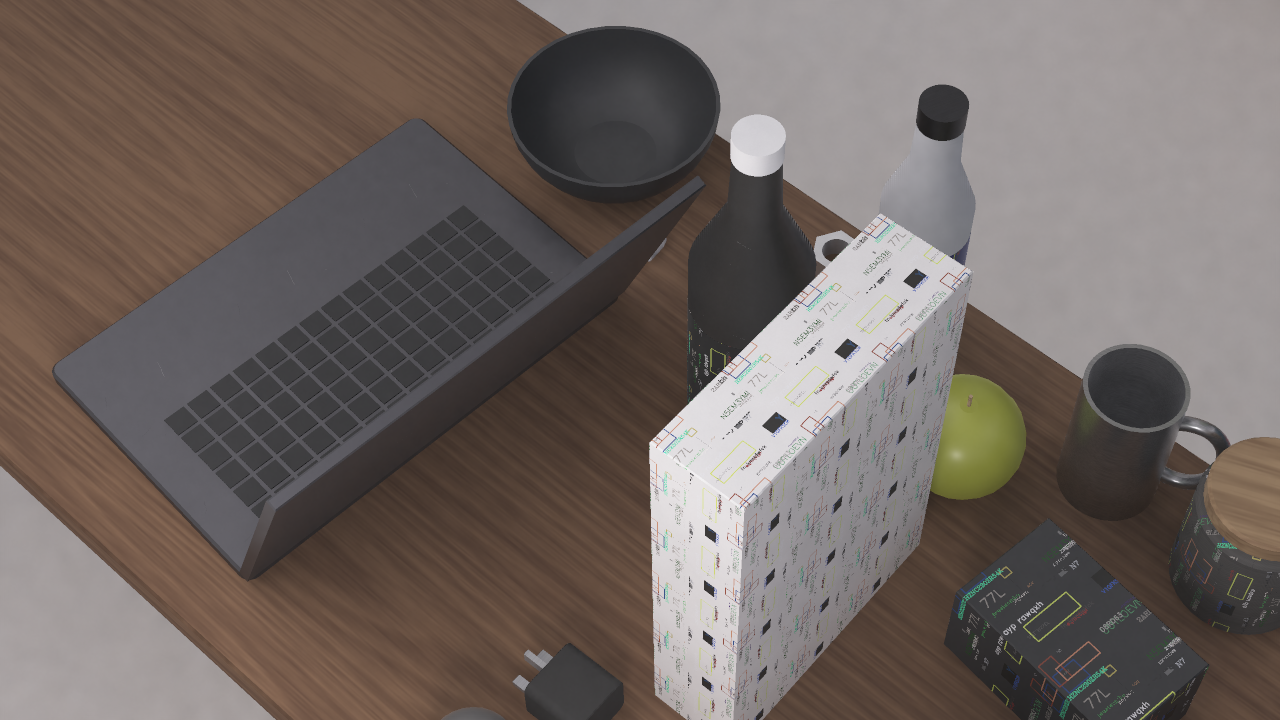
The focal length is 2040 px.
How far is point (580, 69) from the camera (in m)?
1.506
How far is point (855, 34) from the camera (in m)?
2.641
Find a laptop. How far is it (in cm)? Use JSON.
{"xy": [342, 340], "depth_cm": 139.0}
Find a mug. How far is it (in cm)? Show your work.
Position in the image: (1119, 455)
Edges: (1084, 374), (1157, 485)
Size in the image = √((1157 - 1084)² + (485 - 374)²) = 133 px
Actual size ≈ 8.6 cm
Distance = focal length · actual size / size in the image = 2040 · 8.6 / 133 = 131.9 cm
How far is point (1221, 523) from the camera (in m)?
1.196
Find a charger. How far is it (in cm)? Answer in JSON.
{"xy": [570, 687], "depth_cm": 121.8}
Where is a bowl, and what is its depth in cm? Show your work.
Position in the image: (613, 113)
Edges: (507, 115), (719, 115)
Size in the image = 719 - 507 = 212 px
Actual size ≈ 15.2 cm
Distance = focal length · actual size / size in the image = 2040 · 15.2 / 212 = 146.3 cm
